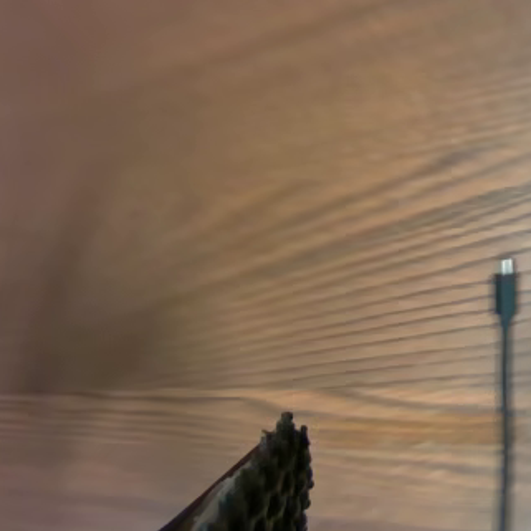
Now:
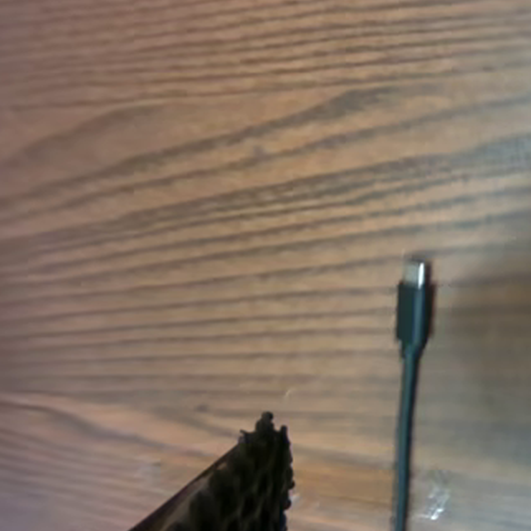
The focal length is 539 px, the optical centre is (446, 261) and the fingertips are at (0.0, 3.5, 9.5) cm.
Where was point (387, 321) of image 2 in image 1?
[485, 304]
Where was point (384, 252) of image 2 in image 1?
[481, 256]
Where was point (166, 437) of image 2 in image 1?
[331, 409]
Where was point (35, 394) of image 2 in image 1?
[234, 388]
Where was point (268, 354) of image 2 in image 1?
[404, 338]
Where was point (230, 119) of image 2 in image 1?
[369, 180]
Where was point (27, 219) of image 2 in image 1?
[230, 264]
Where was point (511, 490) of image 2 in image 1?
out of view
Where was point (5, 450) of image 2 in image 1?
[212, 433]
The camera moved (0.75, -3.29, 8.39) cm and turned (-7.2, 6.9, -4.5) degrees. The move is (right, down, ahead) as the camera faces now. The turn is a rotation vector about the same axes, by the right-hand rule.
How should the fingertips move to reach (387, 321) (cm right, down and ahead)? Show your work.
In image 1: (485, 304)
Lens distortion: small
With the camera's turn undone = (485, 304) rotated by (7.2, -6.9, 4.5) degrees = (419, 237)
Disparity in y = 237 - 321 = -84 px
Pixels from centre = 237 - 261 = -24 px
Depth = (focal length * move down - pixels from centre * move ahead) / disparity = (539 * (-3.29) - (-24) * 8.39) / (-84) = (-1773.31 - (-201.36)) / (-84) = -1571.95 / (-84) = 18.7 cm
Right of the camera = (x - centre x) * depth / focal length = (387 - 446) * 18.7 / 539 = -2.0 cm
Down from the camera = (y - centre y) * depth / focal length = (321 - 261) * 18.7 / 539 = 2.1 cm
Offset = (right, down, depth) - fingertips = (-2.0, 2.1, 18.7) - (0.0, 3.5, 9.5) = (-2.0, -1.4, 9.2) cm
Between the fingers? no
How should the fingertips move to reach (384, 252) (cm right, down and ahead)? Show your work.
In image 1: (481, 256)
Lens distortion: small
With the camera's turn undone = (481, 256) rotated by (7.2, -6.9, 4.5) degrees = (419, 188)
Disparity in y = 188 - 252 = -64 px
Pixels from centre = 188 - 261 = -73 px
Depth = (focal length * move down - pixels from centre * move ahead) / disparity = (539 * (-3.29) - (-73) * 8.39) / (-64) = (-1773.31 - (-612.47)) / (-64) = -1160.84 / (-64) = 18.1 cm
Right of the camera = (x - centre x) * depth / focal length = (384 - 446) * 18.1 / 539 = -2.1 cm
Down from the camera = (y - centre y) * depth / focal length = (252 - 261) * 18.1 / 539 = -0.3 cm
Offset = (right, down, depth) - fingertips = (-2.1, -0.3, 18.1) - (0.0, 3.5, 9.5) = (-2.1, -3.8, 8.6) cm
Between the fingers? no
